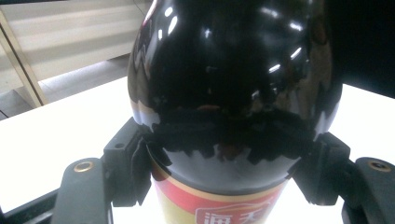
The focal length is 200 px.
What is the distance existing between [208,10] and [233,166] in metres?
0.042

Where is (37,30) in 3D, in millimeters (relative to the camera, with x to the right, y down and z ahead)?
(-886, -453, 1111)

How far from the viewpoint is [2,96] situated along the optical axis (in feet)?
4.705

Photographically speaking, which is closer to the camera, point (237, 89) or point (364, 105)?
point (237, 89)

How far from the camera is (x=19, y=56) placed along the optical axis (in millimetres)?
1096

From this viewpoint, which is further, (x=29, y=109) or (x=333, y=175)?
(x=29, y=109)

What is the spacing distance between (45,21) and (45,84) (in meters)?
0.575

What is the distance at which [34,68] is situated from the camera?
1.174 m

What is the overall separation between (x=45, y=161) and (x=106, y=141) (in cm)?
6.6

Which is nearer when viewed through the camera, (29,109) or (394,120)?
(394,120)

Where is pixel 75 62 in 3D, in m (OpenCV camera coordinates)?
(-0.810, -0.328, 1.337)

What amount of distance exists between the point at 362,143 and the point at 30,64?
1505 mm

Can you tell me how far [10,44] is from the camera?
3.433 feet

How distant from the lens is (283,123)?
0.174 ft

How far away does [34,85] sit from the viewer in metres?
1.201

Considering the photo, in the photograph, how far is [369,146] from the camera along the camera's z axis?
0.266 metres

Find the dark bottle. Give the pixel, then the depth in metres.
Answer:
(233, 84), 0.048 metres

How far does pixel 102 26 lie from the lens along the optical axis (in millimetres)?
1375
